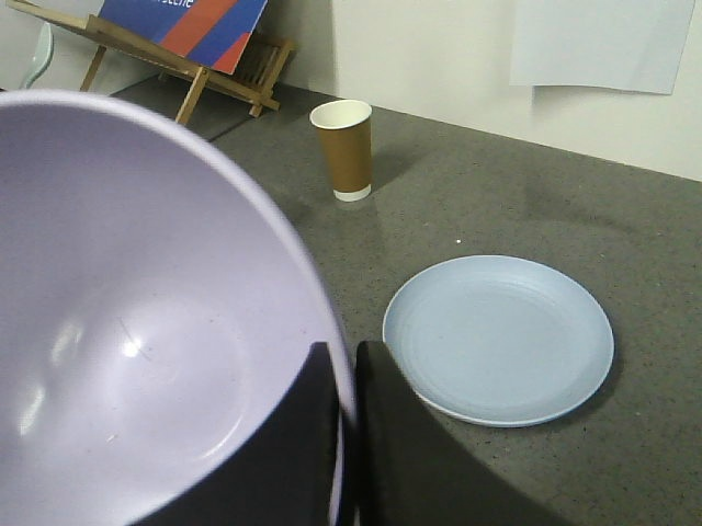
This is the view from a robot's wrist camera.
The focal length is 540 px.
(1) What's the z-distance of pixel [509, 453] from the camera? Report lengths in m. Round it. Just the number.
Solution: 0.47
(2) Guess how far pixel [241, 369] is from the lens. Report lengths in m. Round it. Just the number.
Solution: 0.16
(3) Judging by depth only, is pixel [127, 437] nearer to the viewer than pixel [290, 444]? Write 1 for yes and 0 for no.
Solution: 0
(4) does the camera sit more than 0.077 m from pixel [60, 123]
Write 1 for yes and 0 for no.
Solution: 1
